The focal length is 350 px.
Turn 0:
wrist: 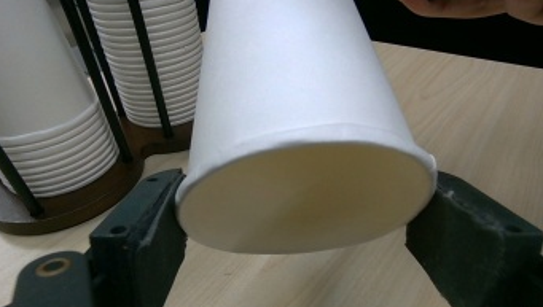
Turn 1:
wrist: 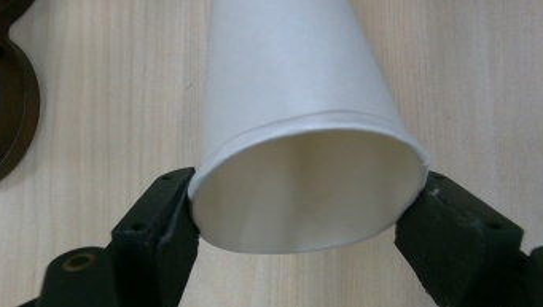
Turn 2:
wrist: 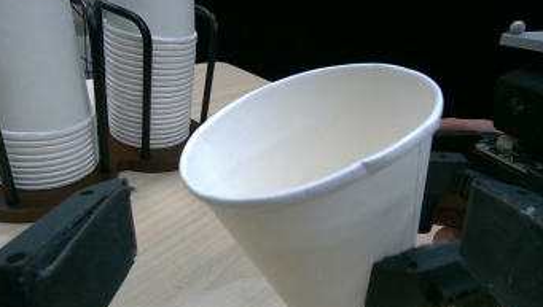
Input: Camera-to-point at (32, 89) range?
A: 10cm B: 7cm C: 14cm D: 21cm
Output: D
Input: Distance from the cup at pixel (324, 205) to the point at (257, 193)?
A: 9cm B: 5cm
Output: B
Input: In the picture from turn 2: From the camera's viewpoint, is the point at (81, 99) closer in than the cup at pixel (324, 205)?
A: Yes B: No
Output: B
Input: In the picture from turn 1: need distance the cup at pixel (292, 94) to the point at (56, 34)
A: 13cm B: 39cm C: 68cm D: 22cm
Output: D
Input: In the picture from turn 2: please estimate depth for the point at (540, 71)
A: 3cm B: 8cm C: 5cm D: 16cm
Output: D
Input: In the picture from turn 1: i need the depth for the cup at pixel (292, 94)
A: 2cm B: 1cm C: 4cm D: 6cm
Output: D
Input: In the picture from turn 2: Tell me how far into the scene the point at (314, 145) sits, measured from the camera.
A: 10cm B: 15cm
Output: B
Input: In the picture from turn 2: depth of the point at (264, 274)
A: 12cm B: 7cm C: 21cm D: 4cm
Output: A
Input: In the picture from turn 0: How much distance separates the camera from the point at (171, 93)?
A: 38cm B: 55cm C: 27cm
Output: C
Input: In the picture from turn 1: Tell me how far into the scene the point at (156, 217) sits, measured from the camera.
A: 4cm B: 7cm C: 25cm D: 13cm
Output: B
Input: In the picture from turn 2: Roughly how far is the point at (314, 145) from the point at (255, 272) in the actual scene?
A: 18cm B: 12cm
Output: B
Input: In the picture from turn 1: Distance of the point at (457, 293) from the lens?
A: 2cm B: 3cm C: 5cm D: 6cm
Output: D
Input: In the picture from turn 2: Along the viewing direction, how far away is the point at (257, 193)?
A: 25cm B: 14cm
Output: B
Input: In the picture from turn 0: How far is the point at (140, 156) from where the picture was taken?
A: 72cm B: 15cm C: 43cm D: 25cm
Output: D
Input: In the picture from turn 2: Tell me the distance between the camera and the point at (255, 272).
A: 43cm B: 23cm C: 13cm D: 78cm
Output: B
